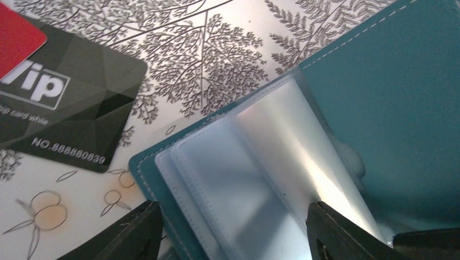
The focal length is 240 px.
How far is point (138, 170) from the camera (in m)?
0.101
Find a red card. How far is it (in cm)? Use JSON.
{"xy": [23, 39], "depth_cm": 9.6}
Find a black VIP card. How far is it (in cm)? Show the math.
Pixel: (69, 90)
Edges: (41, 157), (87, 40)
Apparent span = √((87 - 41)² + (157 - 40)²) = 126 px
Physical span ≈ 5.3 cm
Depth = focal length · physical span / apparent span = 240 · 5.3 / 126 = 10.1 cm
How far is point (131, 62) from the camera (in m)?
0.107
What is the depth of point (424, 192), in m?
0.096
